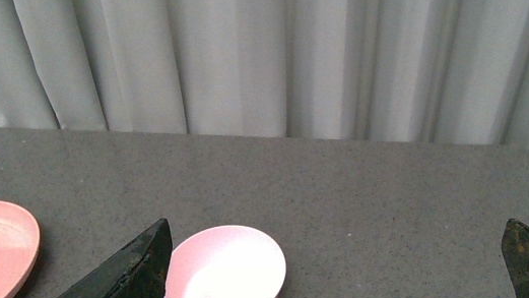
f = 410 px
Moving forward 11 centimeters along where it's aimed, does the hand stay short of the bowl located at <224, 282>? Write 1 for yes and 0 for no.
1

Relative to the gripper's current aim, how far over and up or down is the bowl located at <224, 282>? Reply in plain English.
Lining the jaws up with the bowl located at <224, 282> requires a translation of 8.6 centimeters to the left and 28.4 centimeters down.

